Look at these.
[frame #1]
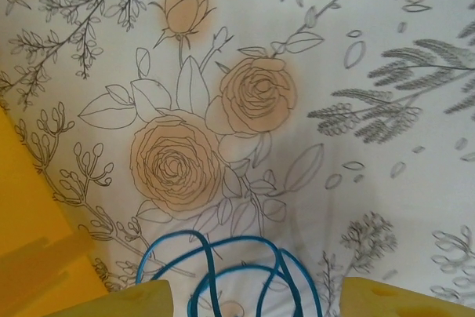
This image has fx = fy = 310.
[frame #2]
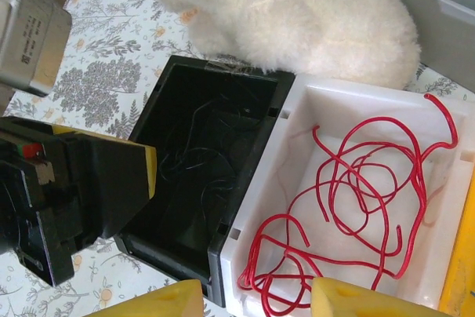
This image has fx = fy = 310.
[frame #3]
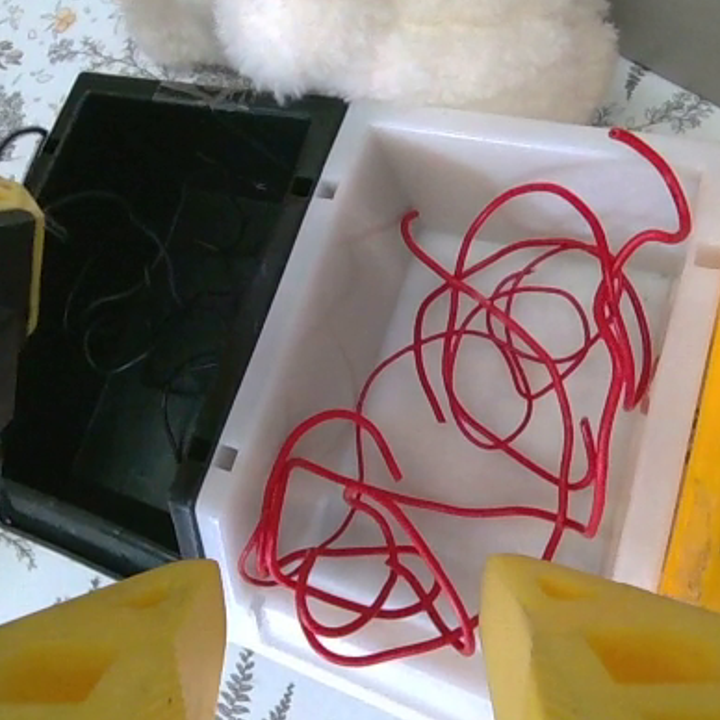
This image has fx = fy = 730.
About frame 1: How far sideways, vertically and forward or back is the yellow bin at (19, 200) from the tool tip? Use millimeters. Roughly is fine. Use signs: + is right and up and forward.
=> [-91, 14, 33]
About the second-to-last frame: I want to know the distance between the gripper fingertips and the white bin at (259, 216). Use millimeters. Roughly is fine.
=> 116
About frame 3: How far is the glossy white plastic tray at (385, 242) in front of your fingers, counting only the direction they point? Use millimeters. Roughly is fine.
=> 185
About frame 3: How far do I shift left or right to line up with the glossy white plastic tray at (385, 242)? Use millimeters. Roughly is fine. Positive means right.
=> 16
